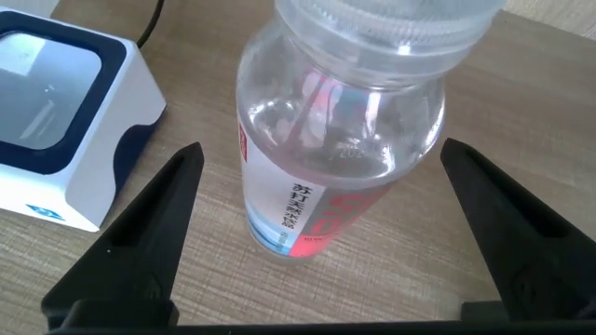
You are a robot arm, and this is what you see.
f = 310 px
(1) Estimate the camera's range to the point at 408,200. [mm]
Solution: 244 mm
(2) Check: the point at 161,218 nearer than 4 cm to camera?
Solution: no
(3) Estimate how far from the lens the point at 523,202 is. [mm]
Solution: 86 mm
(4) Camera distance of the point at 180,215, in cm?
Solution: 9.8 cm
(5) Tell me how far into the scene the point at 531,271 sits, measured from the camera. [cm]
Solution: 7.6 cm
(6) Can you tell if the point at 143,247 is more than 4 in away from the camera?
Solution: no
